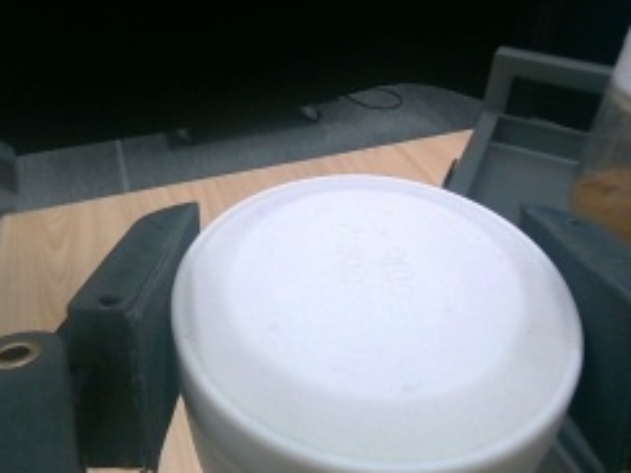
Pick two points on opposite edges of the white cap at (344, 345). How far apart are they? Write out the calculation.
True span ≈ 5.4 cm
Endpoints: (177, 345), (582, 345)
Apparent span = 582 - 177 = 405 px
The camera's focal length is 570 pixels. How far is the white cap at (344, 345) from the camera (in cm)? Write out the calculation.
Depth = focal length × true span / apparent span = 570 × 5.4 / 405 = 7.6 cm
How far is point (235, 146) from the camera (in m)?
1.707
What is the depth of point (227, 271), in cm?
8.5
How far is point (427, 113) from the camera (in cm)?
189.8
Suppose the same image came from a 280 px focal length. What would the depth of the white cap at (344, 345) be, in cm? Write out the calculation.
Depth = focal length × true span / apparent span = 280 × 5.4 / 405 = 3.7 cm
